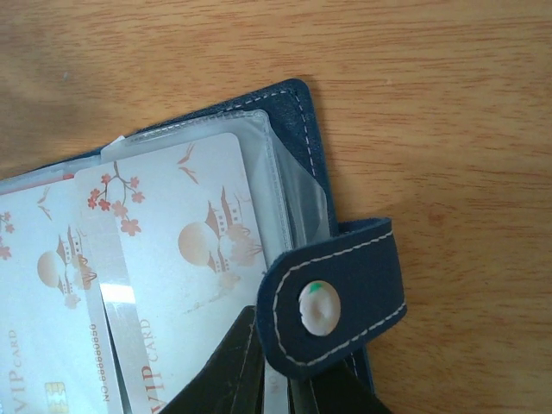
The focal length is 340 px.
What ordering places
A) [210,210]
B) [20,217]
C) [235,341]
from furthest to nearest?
1. [20,217]
2. [210,210]
3. [235,341]

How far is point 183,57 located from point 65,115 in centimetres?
5.6

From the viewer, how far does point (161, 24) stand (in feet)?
0.357

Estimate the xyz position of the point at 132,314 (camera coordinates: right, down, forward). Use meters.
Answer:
(-0.044, 0.034, 0.104)

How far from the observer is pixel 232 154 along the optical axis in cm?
9.3

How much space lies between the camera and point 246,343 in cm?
6.9

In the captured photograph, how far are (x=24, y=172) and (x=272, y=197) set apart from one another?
10.1 cm

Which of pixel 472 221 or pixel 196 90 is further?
pixel 196 90

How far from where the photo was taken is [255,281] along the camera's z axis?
9.3 cm

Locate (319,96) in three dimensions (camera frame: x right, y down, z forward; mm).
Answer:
(13, -30, 92)

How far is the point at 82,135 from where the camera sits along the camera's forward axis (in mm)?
125

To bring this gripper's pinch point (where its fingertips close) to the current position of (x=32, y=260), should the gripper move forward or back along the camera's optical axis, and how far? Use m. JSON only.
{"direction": "forward", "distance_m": 0.023}

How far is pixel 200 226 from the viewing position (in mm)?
96

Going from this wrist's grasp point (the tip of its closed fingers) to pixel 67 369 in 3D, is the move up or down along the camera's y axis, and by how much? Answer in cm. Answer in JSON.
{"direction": "down", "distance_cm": 2.3}

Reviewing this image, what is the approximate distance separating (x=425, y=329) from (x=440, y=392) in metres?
0.017

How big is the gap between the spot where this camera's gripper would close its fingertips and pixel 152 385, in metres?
0.045

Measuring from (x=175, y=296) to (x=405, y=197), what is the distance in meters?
0.070

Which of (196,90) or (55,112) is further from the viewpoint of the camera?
(55,112)

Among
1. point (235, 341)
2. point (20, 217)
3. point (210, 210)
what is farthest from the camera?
point (20, 217)

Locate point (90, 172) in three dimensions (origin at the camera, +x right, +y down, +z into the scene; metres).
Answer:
(-0.057, -0.010, 0.105)

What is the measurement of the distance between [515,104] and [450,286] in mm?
45

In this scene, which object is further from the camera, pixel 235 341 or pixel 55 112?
pixel 55 112

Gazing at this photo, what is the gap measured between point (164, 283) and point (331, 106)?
7.0 cm

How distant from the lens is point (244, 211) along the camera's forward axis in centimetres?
9.3

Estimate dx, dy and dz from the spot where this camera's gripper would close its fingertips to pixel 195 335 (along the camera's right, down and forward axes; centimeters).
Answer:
(-2.3, 0.5, 0.3)

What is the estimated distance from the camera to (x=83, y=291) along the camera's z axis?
112 millimetres

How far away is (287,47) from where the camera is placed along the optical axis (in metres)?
0.094
